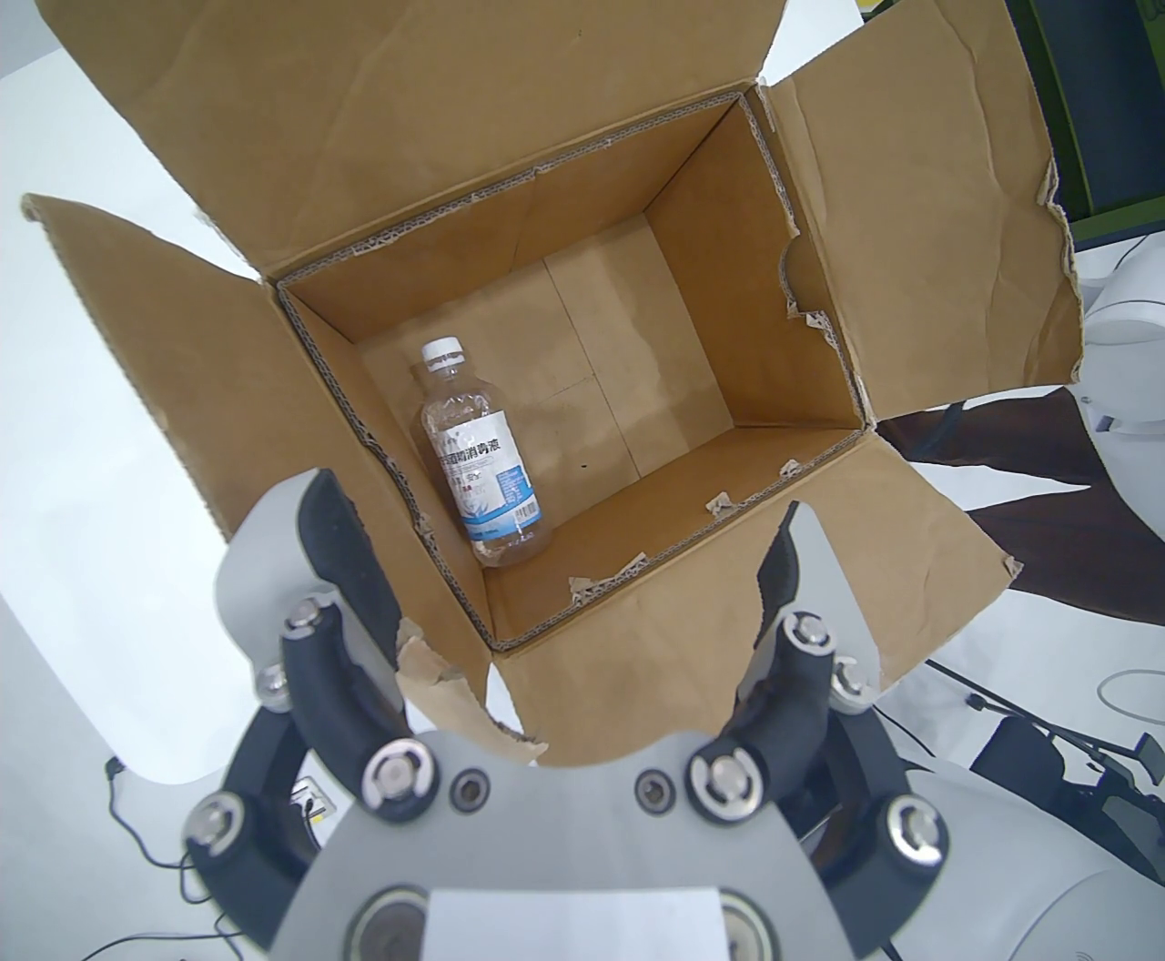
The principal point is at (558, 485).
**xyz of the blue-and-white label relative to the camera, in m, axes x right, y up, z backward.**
(-0.064, 0.023, -0.326)

